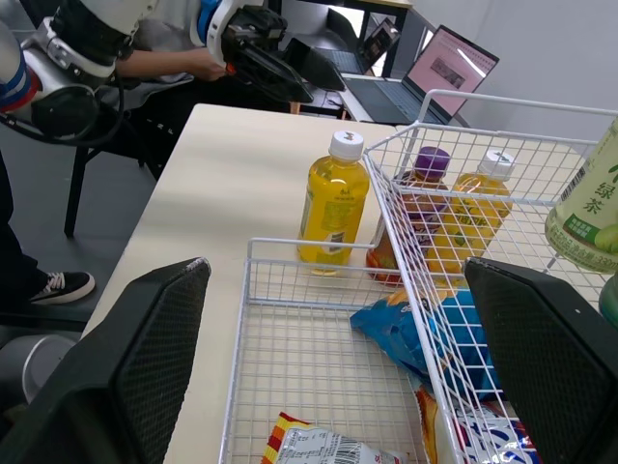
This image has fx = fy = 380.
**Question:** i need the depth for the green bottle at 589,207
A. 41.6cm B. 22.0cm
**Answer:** B.

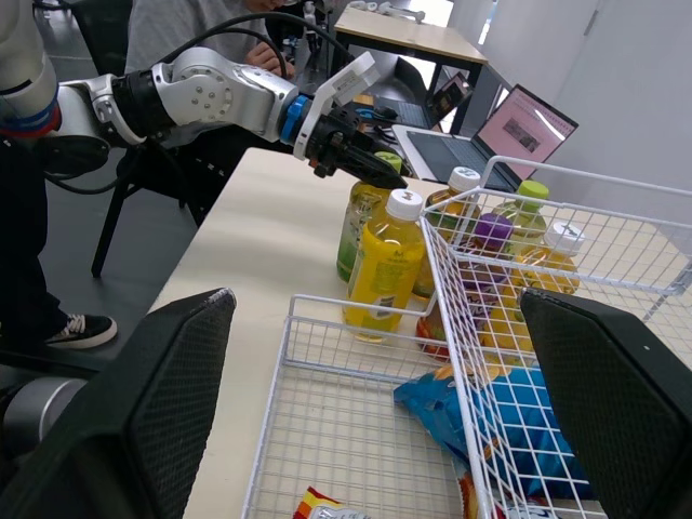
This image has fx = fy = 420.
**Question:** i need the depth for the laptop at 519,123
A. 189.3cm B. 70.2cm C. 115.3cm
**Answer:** C.

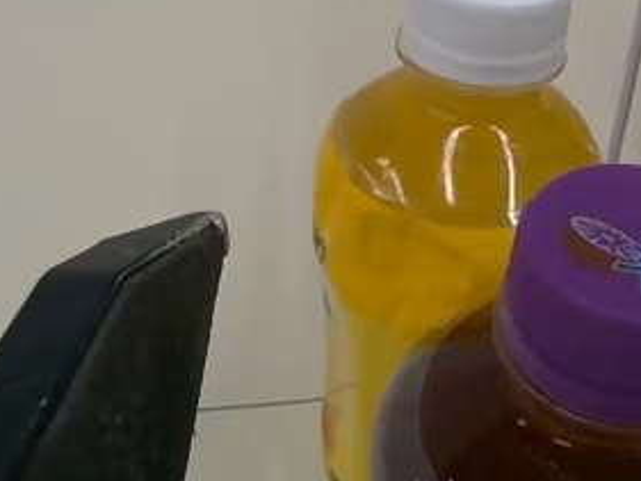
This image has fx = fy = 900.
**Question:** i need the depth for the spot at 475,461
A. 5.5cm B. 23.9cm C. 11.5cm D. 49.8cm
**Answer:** C.

